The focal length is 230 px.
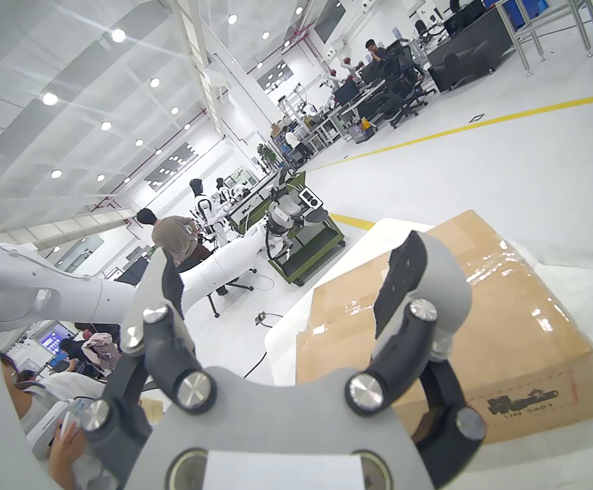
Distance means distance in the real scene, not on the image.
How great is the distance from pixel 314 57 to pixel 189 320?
7.252 m

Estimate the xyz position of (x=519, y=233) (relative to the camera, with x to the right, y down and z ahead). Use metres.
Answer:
(1.060, -0.053, 1.029)

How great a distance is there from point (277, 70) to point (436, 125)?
17.932 ft

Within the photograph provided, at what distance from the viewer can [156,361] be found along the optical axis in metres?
0.065

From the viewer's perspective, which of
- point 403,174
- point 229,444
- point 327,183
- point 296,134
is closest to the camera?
point 229,444

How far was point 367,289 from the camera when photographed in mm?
388

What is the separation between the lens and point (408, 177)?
213.9 cm

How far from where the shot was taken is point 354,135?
4.143 meters

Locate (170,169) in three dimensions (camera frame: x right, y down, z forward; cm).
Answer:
(-360.9, -211.9, 610.2)

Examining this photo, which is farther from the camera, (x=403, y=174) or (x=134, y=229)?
(x=134, y=229)

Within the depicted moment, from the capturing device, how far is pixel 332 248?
2.146m

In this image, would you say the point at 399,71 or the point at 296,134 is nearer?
the point at 399,71

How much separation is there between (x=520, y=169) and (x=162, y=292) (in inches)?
75.31

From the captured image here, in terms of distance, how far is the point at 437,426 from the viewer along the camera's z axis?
0.205 ft

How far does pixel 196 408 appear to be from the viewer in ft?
0.173

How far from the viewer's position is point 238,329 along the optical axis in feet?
7.420

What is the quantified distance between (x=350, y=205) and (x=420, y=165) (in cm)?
80.5

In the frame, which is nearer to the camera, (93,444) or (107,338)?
(93,444)

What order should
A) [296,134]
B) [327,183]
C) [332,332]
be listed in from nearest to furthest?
[332,332]
[327,183]
[296,134]

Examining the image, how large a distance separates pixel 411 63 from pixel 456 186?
2777 millimetres

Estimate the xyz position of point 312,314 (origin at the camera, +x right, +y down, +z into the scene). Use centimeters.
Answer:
(2.7, 13.0, 43.4)

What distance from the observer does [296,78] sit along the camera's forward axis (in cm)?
604.8

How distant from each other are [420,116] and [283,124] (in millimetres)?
3514
